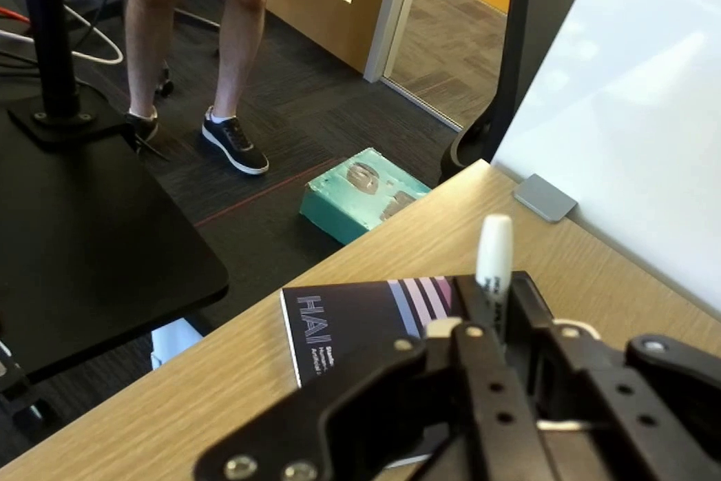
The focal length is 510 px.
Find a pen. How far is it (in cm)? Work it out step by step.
Position in the image: (494, 245)
Endpoints: (475, 275), (510, 279)
Size in the image = √((510 − 475)² + (279 − 275)²) = 35 px
Physical size ≈ 1.1 cm
Distance = focal length × physical size / size in the image = 510 × 1.1 / 35 = 16.0 cm
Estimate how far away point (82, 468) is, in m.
0.25
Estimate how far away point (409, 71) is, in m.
2.41
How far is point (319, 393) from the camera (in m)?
0.10
